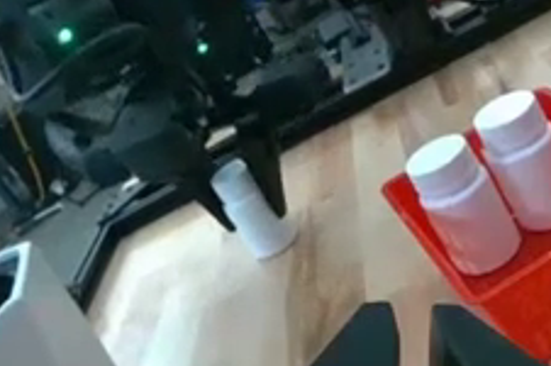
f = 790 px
[request] To reach the bottle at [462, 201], which vertical direction in the picture must the round cap at [510, 120] travel?
(1) up
(2) down
[reply] 2
[request] Right or left: which way would the round cap at [510, 120] need to move to be horizontally centred in the frame?
(1) left
(2) right
[reply] 1
[request] So the gripper opens to 60 millimetres. Is the bottle too wide for it?
(1) Yes
(2) No
[reply] 2
